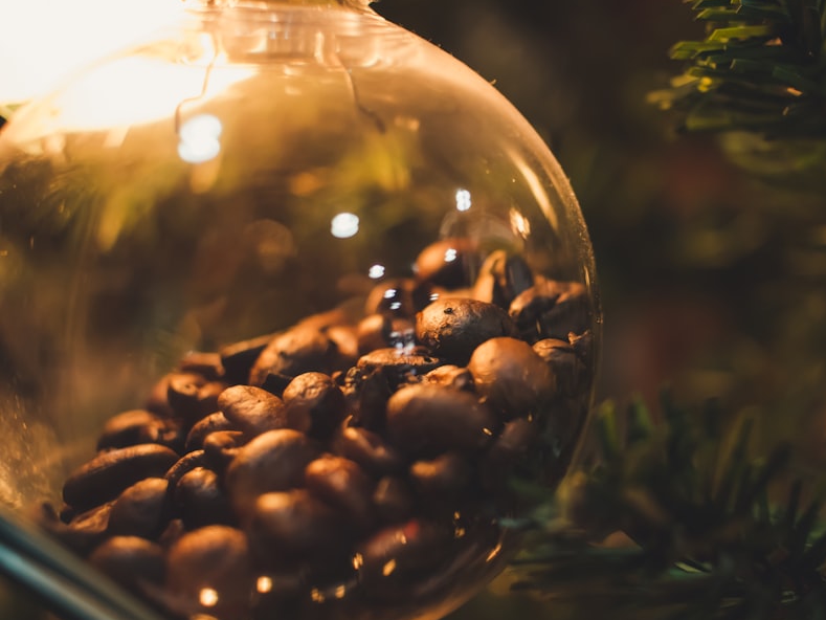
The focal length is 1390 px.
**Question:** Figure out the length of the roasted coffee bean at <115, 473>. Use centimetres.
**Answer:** 1.2

